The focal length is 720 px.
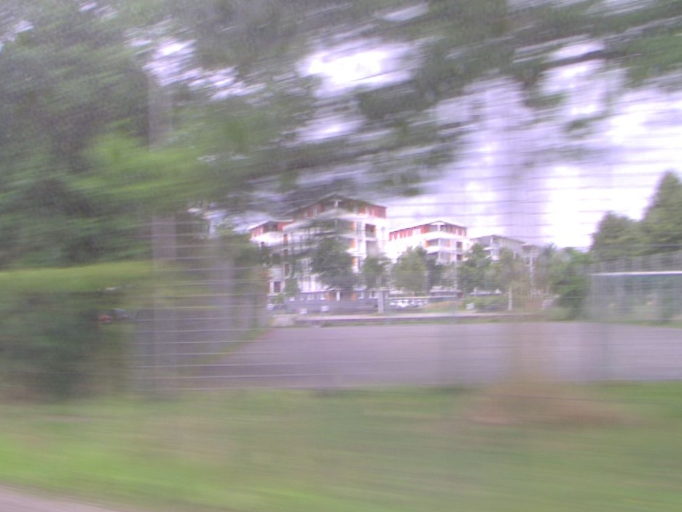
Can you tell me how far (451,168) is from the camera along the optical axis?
430 inches

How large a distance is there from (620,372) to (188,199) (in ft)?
29.5

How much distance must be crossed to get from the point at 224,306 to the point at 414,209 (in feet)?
51.0

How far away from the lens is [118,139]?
28.7ft

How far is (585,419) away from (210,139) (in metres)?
5.07

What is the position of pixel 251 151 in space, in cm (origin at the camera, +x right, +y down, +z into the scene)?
(-103, -113, 821)

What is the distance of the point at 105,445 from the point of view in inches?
297

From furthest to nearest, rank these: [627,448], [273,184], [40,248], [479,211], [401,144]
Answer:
[479,211], [40,248], [273,184], [401,144], [627,448]

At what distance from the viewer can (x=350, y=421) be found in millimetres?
8591

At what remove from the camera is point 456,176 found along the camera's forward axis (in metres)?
12.7

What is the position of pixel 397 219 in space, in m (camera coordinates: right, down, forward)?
(0.98, -0.61, 12.67)

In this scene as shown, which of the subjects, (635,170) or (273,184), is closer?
(273,184)

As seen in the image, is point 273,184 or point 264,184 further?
point 273,184

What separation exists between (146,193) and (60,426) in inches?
125

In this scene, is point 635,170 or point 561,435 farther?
point 635,170

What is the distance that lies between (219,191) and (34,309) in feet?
16.6

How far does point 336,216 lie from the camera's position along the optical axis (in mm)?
8711

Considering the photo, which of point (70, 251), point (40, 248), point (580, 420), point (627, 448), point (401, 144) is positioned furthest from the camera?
point (70, 251)

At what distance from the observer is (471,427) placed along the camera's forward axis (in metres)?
7.96

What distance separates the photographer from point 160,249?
50.2ft

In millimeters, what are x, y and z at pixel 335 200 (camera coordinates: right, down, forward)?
(-73, -635, 8729)

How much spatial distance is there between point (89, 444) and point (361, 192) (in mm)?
3995

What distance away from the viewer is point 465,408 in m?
10.4
